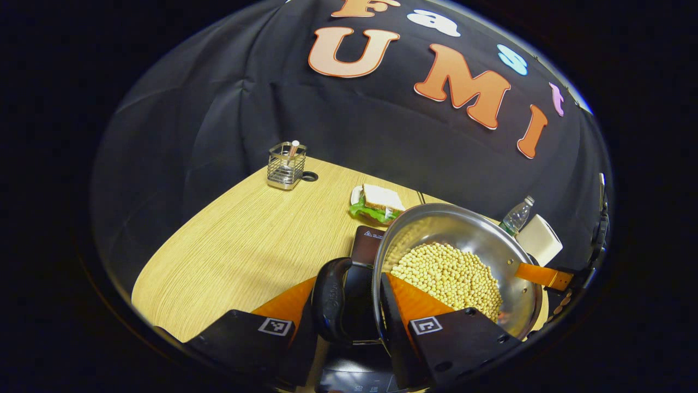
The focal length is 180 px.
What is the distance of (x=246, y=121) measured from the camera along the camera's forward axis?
0.624 metres

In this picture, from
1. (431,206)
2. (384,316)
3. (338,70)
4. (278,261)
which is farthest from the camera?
(338,70)

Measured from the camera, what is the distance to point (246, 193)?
1.231 ft

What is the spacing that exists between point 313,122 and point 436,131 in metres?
0.488

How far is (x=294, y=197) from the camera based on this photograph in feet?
1.348

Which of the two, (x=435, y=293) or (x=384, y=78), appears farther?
(x=384, y=78)

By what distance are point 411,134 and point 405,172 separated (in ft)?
0.588

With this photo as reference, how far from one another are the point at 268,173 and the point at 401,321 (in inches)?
17.77

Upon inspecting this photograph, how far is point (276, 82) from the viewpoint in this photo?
55.5 cm

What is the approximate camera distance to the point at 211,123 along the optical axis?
1.505 ft

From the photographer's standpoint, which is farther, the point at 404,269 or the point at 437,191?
the point at 437,191

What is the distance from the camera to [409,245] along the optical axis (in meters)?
0.206

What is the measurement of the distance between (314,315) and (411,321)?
0.052 m

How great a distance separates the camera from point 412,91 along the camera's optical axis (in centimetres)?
48.3

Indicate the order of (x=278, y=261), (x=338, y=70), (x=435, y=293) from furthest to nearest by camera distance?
(x=338, y=70), (x=278, y=261), (x=435, y=293)

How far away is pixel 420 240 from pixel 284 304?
19.0 cm

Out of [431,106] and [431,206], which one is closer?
[431,206]

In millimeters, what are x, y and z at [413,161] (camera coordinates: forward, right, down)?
(643, 256, -164)

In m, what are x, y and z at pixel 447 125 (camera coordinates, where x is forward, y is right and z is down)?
(0.524, 0.368, -0.308)

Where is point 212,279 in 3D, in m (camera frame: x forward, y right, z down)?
(0.173, -0.205, 0.139)

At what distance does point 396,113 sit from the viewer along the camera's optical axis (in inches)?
21.62

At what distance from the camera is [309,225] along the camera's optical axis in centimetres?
34.4

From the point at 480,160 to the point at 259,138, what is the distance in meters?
0.978
